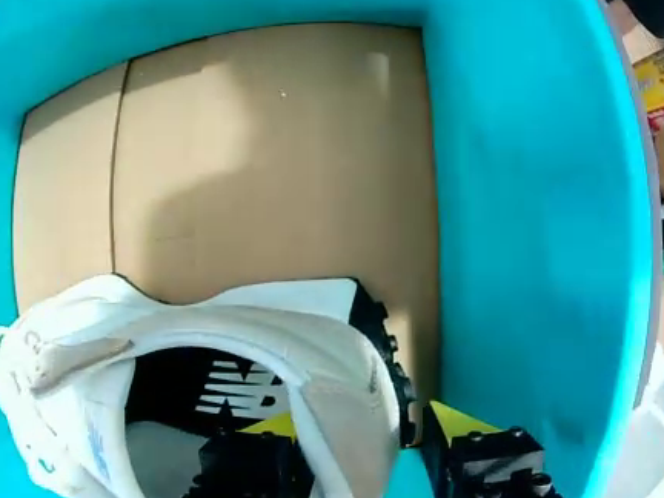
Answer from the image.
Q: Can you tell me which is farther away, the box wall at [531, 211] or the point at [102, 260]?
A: Probably the point at [102, 260].
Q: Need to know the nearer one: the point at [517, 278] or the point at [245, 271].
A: Closer: the point at [517, 278]
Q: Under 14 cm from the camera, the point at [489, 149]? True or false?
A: True.
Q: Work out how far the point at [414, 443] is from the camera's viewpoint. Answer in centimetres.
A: Roughly 17.6 cm.
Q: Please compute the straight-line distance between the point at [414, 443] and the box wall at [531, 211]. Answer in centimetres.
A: Roughly 16.3 cm.
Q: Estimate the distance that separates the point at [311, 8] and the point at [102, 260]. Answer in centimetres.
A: I'd say 21.0 cm.
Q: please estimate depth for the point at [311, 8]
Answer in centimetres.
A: It's roughly 16.4 cm from the lens.
